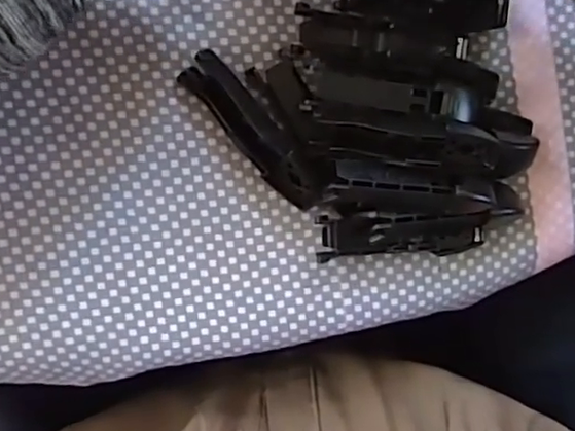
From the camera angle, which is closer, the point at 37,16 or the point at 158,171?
the point at 37,16

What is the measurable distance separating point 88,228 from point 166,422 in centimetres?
11.8

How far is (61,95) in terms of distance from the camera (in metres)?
0.242

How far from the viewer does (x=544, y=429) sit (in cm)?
28.0

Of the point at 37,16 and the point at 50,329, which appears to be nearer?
the point at 37,16

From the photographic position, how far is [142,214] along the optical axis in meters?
0.252

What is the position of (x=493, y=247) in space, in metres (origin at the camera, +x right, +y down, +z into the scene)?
(0.088, 0.014, 0.270)

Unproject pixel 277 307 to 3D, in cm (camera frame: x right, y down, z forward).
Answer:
(-0.4, 3.7, 26.1)

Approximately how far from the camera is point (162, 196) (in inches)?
9.91

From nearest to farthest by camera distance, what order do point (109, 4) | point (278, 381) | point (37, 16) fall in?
point (37, 16) < point (109, 4) < point (278, 381)

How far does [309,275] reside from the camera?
10.28 inches

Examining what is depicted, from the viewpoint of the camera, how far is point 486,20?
255mm

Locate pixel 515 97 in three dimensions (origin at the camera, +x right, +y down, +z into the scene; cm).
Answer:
(9.6, -5.0, 26.5)

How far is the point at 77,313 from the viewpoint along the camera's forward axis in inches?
9.92

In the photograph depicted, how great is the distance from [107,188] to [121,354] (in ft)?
0.215

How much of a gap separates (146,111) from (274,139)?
51 mm

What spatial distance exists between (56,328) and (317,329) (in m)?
0.102

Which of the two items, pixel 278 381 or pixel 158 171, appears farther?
pixel 278 381

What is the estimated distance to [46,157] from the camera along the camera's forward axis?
0.245m

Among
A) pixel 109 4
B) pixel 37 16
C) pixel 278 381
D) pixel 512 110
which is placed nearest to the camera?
pixel 37 16

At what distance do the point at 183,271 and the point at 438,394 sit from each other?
0.137 metres

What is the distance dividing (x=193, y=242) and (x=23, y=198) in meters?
0.065

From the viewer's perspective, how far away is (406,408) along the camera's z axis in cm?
30.0
